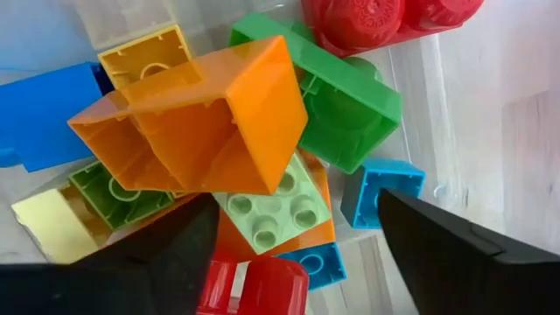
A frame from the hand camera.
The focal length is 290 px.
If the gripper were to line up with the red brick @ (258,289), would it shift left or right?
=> left
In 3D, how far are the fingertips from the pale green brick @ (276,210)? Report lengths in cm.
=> 1.5
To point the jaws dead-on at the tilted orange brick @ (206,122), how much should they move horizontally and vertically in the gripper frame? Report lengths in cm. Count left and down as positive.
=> (+3.2, -3.6)
